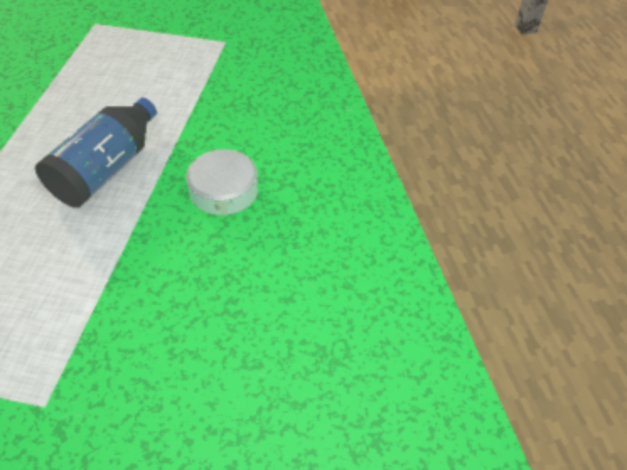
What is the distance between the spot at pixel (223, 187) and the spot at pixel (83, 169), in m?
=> 0.161
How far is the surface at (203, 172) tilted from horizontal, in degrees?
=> 0
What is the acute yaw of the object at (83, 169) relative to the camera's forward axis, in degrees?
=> 28
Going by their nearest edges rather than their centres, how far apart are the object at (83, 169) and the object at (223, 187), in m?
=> 0.074
